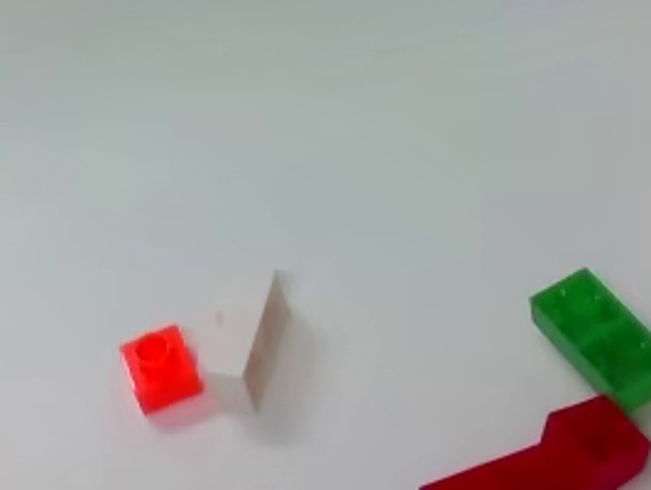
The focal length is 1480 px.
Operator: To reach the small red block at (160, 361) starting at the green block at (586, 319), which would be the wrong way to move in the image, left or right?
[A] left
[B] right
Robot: B
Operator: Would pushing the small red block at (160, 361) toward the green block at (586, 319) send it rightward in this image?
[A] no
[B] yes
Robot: B
